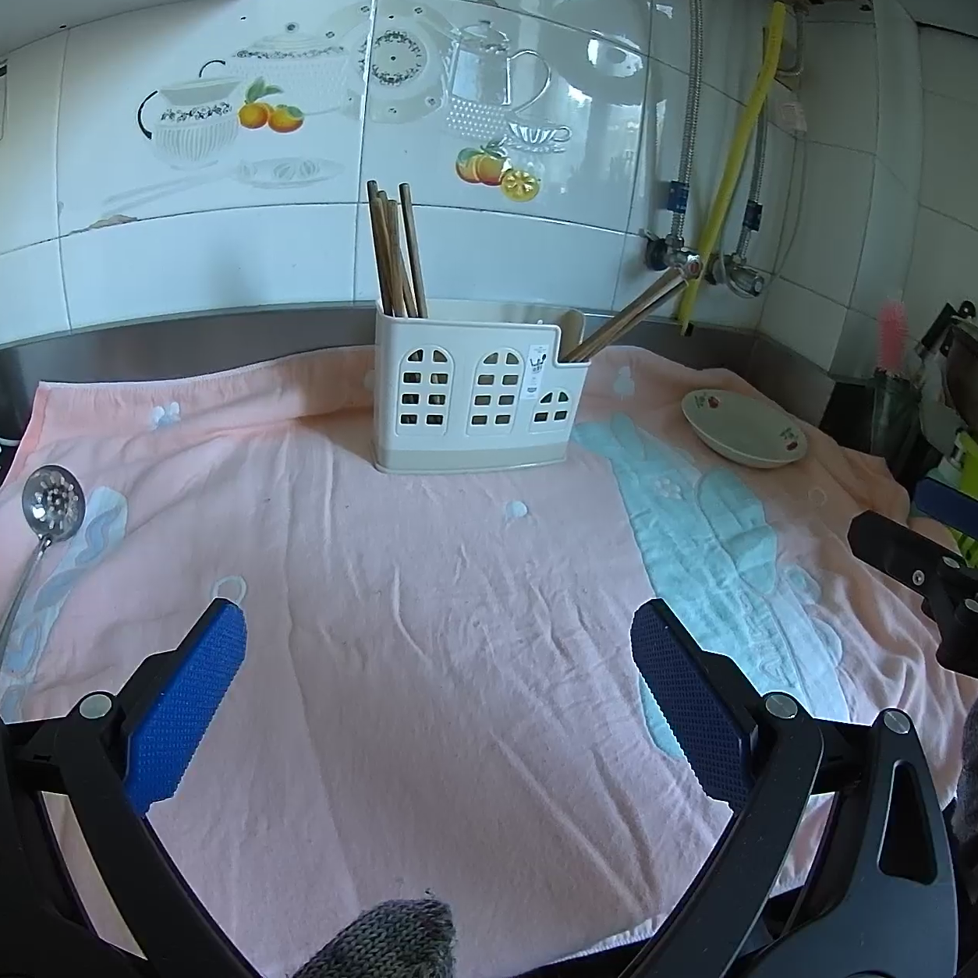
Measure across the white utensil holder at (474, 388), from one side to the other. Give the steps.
True size ≈ 15.5 cm
Edge pixels: (481, 302), (481, 469)
Size in the image = 469 - 302 = 167 px
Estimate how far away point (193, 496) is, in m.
0.363
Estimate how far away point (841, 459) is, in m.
0.454
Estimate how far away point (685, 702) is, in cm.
7.9
